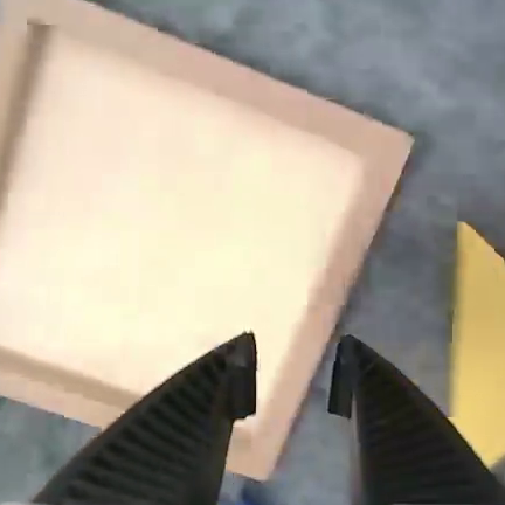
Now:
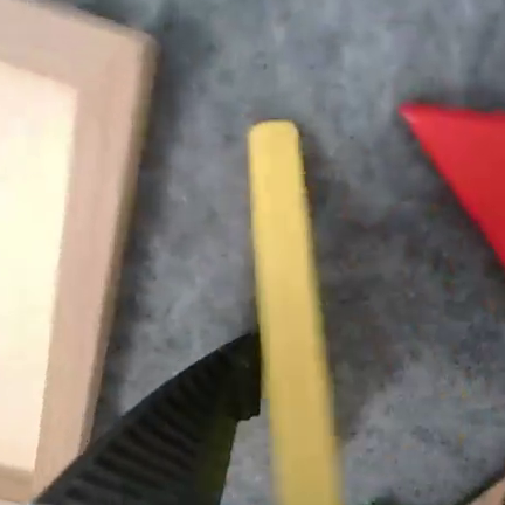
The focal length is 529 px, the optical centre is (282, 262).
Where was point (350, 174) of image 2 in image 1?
out of view
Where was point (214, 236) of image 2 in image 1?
[419, 252]
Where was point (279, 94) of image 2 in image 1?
[470, 168]
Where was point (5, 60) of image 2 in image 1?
[337, 140]
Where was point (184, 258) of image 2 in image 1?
[397, 266]
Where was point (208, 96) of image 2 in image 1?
[429, 168]
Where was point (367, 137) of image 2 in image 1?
out of view
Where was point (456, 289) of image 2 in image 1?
out of view
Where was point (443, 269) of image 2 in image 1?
out of view
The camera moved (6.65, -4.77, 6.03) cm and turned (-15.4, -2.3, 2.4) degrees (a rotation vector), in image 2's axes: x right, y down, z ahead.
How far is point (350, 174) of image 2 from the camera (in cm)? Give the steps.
In image 1: out of view, so can't triangulate
Estimated depth ~ 10.3 cm
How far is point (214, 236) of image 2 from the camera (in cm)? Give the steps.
In image 1: (419, 252)
Lens distortion: small
With the camera's turn undone = (419, 252) rotated by (15.4, 2.3, -2.4) degrees = (445, 98)
Parallax in x = 445 - 214 = 231 px
Pixels from centre = 445 - 282 = 163 px
Depth = (focal length * move right - pixels from centre * move ahead) / parallax = (529 * 6.65 - 163 * 6.03) / 231 = (3517.85 - 982.89) / 231 = 2534.96 / 231 = 11.0 cm
